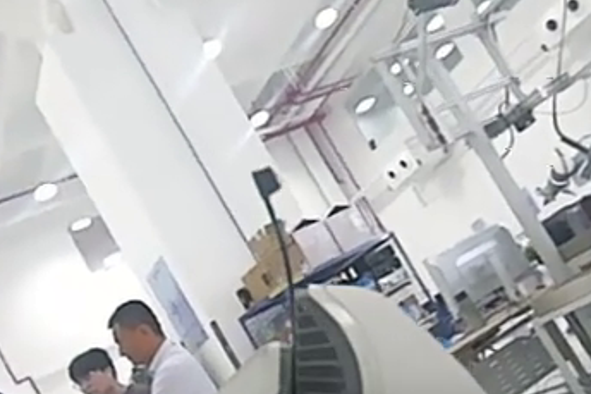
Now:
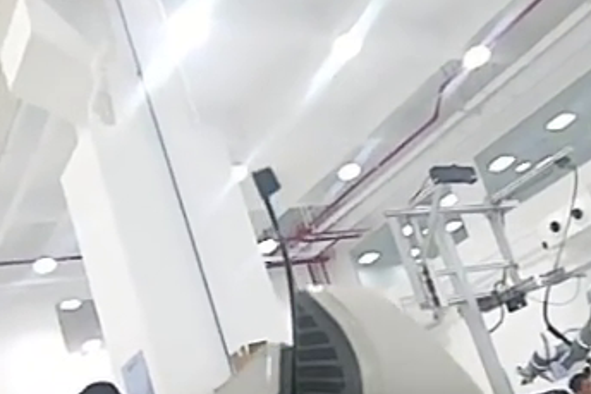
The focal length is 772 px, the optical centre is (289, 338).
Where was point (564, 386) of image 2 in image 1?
[589, 192]
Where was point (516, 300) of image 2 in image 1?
[523, 118]
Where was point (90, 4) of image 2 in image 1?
out of view
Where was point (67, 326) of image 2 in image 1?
[84, 245]
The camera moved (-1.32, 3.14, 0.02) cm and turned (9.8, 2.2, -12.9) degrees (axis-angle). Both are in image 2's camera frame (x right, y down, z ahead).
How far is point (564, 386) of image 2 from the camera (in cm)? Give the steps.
Match in image 1: (589, 192)
Lens distortion: small
Corrected for the turn = (589, 192) rotated by (-9.8, -2.2, 12.9) degrees = (562, 391)
Shift in y = 391 - 386 = 5 px, too small to triangulate
Depth ≈ 420.9 cm
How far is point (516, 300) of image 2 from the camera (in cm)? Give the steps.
Match in image 1: (523, 118)
Lens distortion: small
Corrected for the turn = (523, 118) rotated by (-9.8, -2.2, 12.9) degrees = (512, 308)
Shift in y = 308 - 300 = 8 px, too small to triangulate
Depth ≈ 434.5 cm
